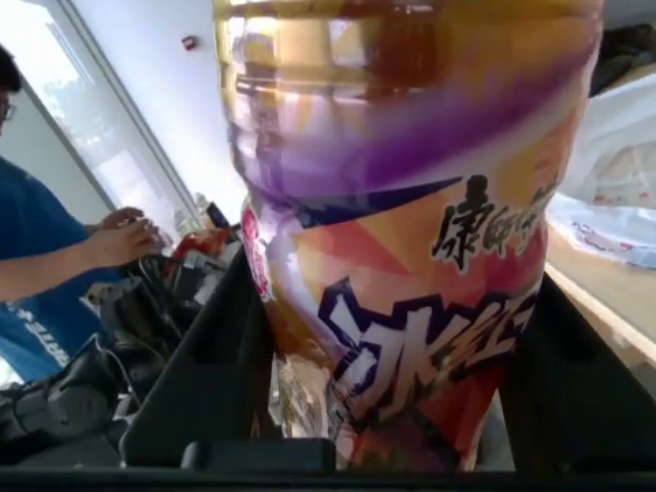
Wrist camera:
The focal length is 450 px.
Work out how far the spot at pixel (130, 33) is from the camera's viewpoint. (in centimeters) 357.0
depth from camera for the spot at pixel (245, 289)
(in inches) 3.8
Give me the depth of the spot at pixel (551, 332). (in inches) 3.3
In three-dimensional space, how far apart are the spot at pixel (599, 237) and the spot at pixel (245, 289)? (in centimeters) 41.8
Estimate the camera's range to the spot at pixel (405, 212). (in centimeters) 6.3
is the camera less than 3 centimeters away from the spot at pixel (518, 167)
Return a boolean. False
